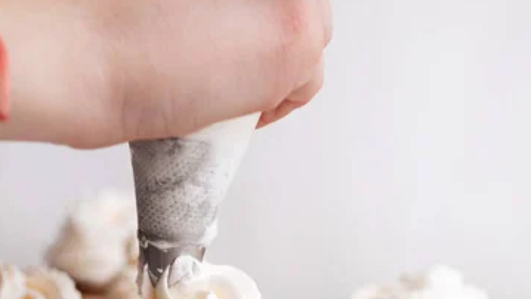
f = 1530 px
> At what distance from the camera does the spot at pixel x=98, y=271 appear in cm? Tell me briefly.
57.4 cm, roughly.
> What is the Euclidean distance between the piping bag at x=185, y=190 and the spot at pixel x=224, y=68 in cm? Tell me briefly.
~4.8 cm
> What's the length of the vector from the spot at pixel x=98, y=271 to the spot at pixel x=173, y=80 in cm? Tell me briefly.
About 19.7 cm.
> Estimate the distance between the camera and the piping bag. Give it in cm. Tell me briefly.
Somewhere near 42.6 cm.
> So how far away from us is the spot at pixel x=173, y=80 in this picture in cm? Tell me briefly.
38.4 cm from the camera.
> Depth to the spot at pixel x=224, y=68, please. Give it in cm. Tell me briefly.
About 38.7 cm.
